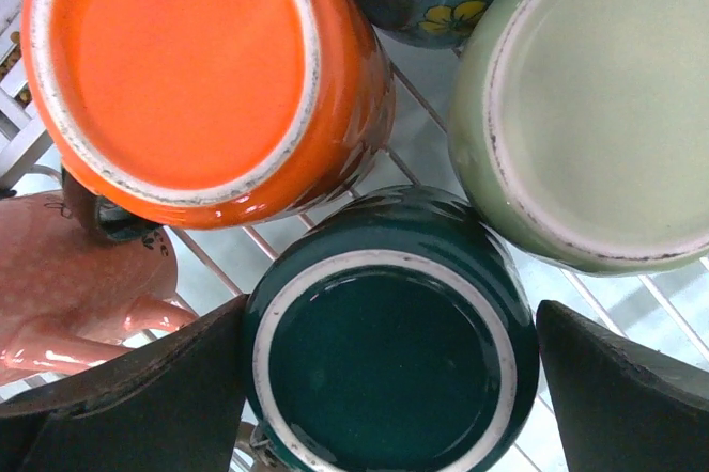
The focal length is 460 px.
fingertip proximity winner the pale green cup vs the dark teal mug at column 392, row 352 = The dark teal mug.
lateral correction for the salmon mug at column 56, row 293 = Left.
